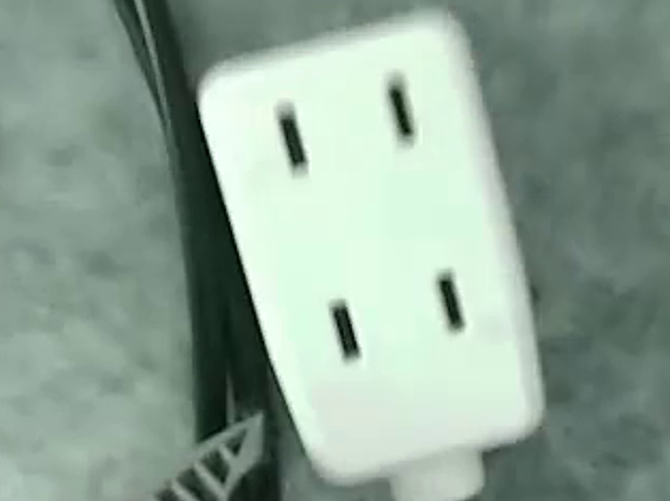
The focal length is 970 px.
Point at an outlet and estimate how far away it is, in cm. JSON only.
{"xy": [348, 139], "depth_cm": 9.8}
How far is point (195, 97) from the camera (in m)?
0.119
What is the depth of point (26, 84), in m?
0.116
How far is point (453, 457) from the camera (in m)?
0.109
